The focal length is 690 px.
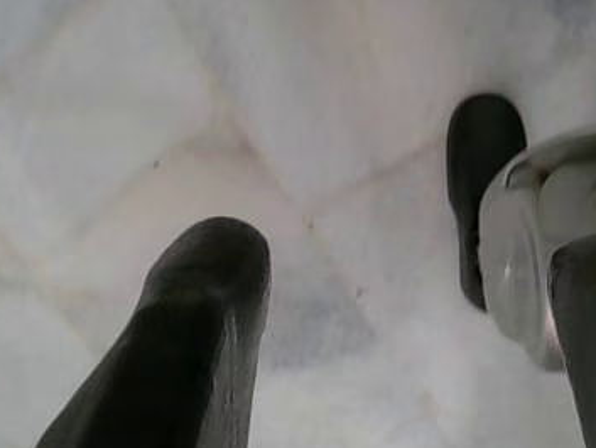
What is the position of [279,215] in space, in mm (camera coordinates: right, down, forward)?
(-16, -7, 625)

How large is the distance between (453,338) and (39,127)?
42.2cm

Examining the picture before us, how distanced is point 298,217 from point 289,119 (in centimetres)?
8.8

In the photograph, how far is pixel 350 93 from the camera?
59.4cm

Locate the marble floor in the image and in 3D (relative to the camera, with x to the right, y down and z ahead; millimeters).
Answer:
(71,26), at (-196, -172, 618)

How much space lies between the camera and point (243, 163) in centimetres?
62.0

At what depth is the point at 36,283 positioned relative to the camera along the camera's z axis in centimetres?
67.0

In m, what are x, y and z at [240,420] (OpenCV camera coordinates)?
(-0.007, 0.024, 0.086)

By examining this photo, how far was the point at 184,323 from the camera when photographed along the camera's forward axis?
7.1 cm

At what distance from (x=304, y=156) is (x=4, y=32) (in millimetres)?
285

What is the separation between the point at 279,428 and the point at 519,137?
35.2cm

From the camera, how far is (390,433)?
0.649 meters

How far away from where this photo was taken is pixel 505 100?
1.880 ft

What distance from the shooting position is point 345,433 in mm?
655

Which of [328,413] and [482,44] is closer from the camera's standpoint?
[482,44]

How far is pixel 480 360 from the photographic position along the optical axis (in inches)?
24.54

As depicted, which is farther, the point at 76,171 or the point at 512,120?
the point at 76,171
